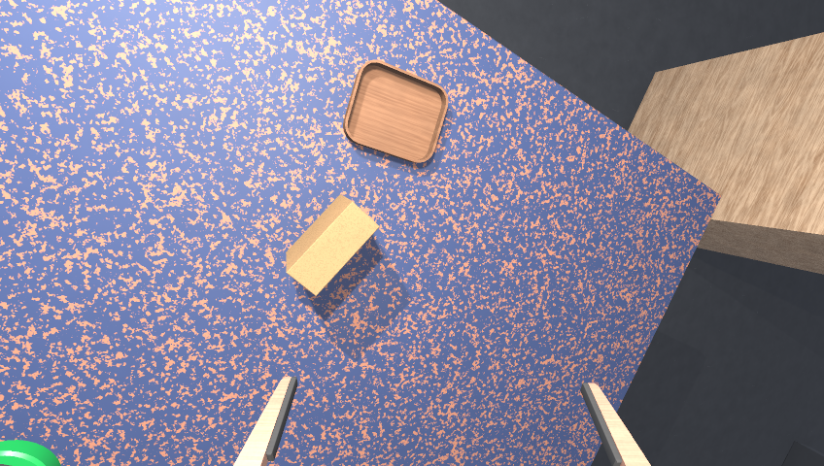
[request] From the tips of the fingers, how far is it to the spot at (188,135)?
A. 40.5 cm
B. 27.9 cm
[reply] A. 40.5 cm
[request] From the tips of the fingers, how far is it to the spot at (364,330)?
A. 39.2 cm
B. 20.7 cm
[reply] A. 39.2 cm
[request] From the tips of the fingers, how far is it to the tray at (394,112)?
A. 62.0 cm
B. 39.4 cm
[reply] B. 39.4 cm
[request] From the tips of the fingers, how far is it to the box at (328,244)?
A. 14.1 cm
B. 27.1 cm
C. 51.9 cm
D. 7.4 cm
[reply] B. 27.1 cm
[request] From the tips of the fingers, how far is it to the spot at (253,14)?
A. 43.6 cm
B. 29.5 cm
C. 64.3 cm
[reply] A. 43.6 cm
